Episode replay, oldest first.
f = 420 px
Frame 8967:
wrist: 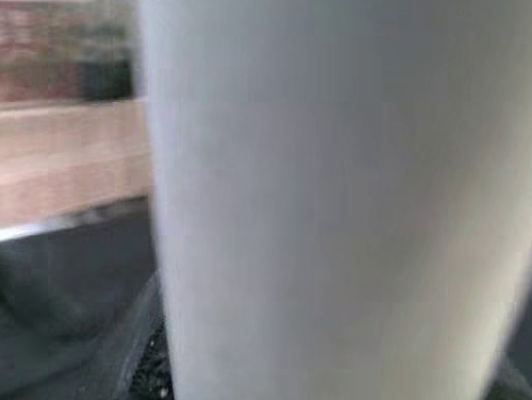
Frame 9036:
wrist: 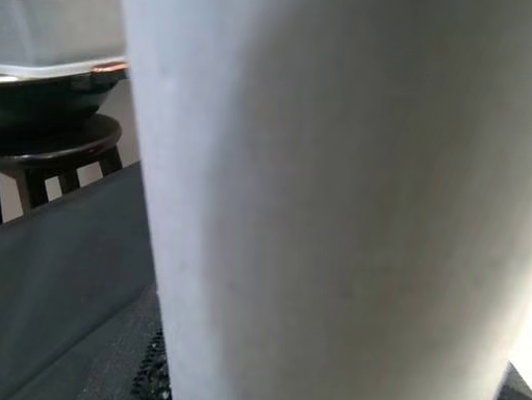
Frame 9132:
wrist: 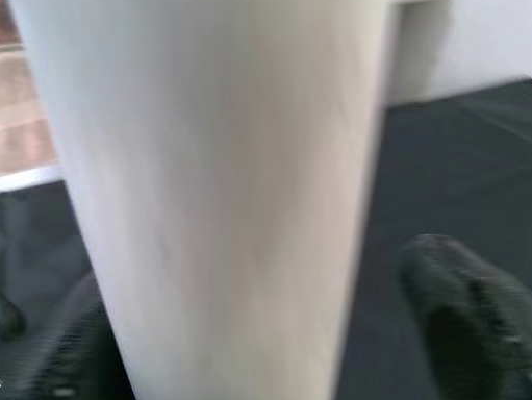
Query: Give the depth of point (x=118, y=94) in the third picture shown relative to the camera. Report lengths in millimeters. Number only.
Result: 48
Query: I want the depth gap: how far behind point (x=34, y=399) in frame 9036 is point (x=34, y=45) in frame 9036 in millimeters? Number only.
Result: 357
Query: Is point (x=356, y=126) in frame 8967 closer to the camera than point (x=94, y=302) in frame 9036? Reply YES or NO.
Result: YES
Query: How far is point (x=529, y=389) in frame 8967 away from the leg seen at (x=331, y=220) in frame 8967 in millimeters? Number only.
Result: 47
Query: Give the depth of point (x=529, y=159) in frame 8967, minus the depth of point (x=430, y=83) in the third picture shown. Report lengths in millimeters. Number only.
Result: -765
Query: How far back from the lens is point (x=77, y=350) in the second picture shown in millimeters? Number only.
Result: 241
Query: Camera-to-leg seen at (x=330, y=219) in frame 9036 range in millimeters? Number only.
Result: 46
